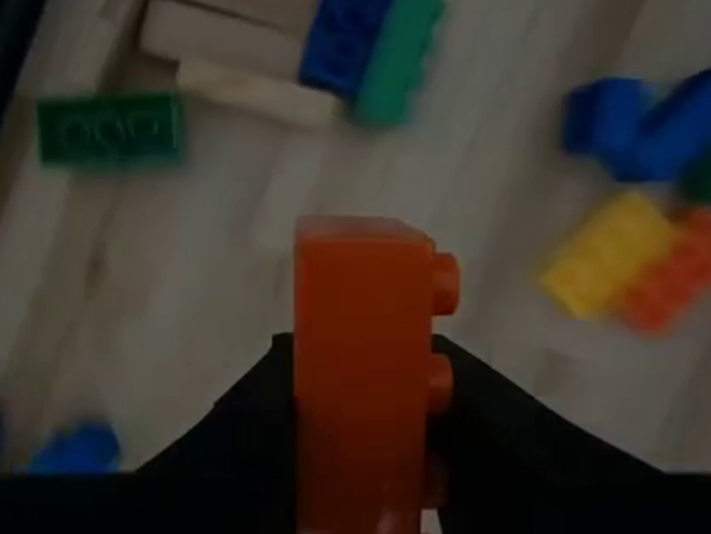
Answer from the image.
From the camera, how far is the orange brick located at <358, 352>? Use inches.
roughly 3.2 in

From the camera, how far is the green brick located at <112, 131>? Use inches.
roughly 10.0 in

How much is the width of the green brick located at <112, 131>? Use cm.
roughly 3.3 cm

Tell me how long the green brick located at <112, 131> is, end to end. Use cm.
roughly 6.7 cm

